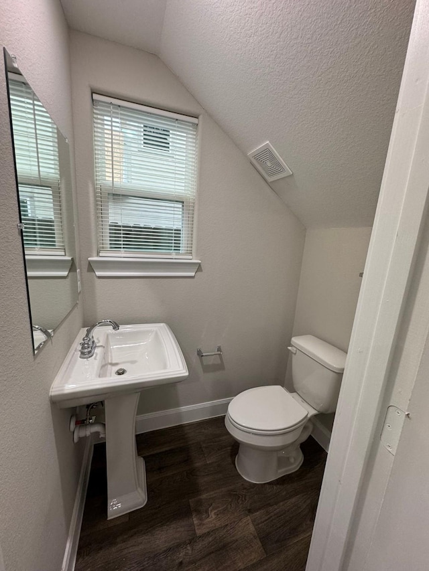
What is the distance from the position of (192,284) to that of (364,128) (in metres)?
1.18

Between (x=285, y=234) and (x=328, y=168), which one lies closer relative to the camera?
(x=328, y=168)

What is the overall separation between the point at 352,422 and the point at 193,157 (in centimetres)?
153

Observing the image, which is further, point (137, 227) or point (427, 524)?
point (137, 227)

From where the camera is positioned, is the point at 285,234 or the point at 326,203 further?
the point at 285,234

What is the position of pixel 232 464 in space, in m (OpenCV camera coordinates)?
(0.12, 1.16, 1.45)

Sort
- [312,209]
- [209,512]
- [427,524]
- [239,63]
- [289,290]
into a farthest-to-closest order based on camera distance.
[289,290] > [312,209] > [209,512] > [239,63] > [427,524]

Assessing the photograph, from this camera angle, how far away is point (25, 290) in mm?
627

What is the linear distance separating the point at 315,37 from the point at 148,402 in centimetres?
208

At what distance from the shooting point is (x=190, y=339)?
1.63 m

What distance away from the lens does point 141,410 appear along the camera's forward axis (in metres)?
1.62

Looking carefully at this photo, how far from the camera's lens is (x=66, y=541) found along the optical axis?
0.92m

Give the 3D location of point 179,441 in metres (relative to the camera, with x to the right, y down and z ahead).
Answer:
(-0.25, 1.11, 1.60)

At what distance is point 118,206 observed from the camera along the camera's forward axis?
1.35 meters

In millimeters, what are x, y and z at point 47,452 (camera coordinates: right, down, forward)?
(-564, 567, 759)

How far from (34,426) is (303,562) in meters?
1.30

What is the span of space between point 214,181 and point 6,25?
3.38 ft

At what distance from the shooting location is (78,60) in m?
1.12

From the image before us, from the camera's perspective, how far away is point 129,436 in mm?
1142

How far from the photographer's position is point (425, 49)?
35cm

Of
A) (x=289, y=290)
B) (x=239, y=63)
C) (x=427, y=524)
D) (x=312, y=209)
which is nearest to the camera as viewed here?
(x=427, y=524)

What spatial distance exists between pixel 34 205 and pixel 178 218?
2.85 ft

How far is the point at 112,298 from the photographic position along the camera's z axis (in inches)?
55.1
